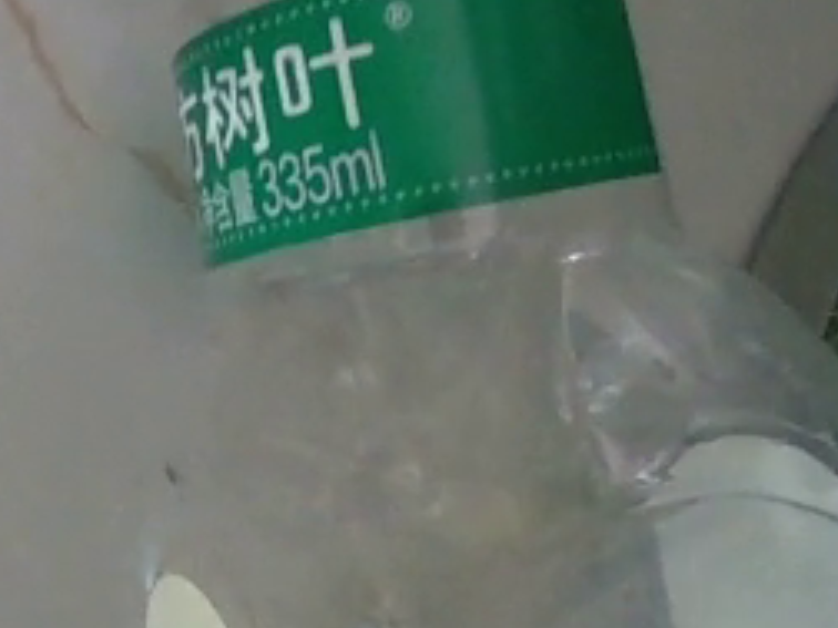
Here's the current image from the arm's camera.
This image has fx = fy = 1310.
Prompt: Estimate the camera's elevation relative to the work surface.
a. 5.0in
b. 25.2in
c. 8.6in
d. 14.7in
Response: a. 5.0in

